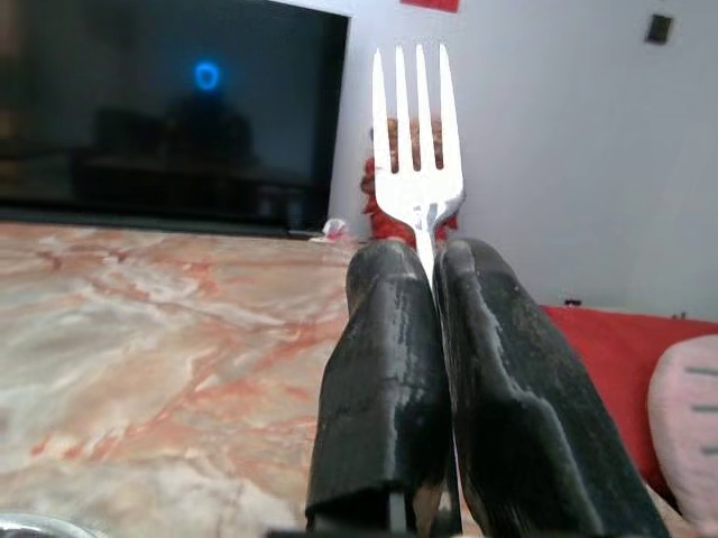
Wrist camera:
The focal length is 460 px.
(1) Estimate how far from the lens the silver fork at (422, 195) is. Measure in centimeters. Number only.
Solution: 11.9
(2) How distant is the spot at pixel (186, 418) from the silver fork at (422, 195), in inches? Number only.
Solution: 13.1
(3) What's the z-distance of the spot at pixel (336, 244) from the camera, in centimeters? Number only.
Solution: 94.2
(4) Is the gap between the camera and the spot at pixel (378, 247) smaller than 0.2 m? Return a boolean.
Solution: true
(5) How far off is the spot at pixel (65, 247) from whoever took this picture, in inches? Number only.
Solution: 28.6
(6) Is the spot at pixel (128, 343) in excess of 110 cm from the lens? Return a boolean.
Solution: false
